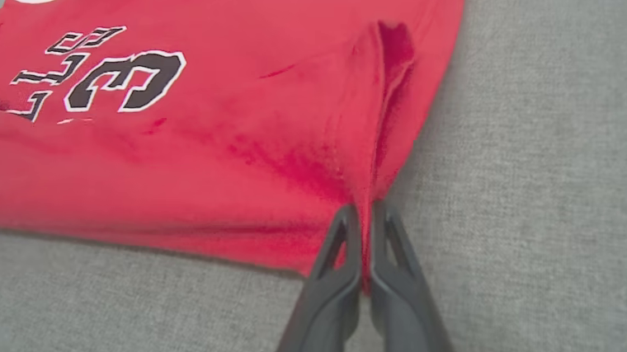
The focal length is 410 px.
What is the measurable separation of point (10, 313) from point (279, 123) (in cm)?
14.2

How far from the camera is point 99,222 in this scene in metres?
0.166

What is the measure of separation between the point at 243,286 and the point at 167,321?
0.030 meters

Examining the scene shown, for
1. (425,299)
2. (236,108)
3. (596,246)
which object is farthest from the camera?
(236,108)

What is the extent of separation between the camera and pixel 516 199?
0.362ft

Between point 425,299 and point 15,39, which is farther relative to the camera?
point 15,39

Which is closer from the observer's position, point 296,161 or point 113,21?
point 296,161

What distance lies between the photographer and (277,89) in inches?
6.07

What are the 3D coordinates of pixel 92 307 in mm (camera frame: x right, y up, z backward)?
(-81, -48, -162)

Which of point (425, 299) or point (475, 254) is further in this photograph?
point (475, 254)

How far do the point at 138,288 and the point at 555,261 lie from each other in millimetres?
137

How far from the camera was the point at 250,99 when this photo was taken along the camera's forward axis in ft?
0.531

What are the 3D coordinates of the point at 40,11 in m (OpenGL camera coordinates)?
(-0.211, 0.128, -0.325)

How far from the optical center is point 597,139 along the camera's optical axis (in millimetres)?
108

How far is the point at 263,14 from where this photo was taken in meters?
0.201

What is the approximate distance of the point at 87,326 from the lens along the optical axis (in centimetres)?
15.9

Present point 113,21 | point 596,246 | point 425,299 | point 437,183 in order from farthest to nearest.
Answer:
point 113,21 → point 437,183 → point 596,246 → point 425,299

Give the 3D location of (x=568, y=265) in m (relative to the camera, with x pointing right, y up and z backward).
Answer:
(0.064, -0.023, -0.097)

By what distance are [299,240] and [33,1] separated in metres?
0.351

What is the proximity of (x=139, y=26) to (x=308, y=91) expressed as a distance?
0.160 meters

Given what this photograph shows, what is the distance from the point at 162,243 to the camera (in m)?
0.156

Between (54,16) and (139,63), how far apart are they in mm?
142

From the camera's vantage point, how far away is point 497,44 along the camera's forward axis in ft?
0.463
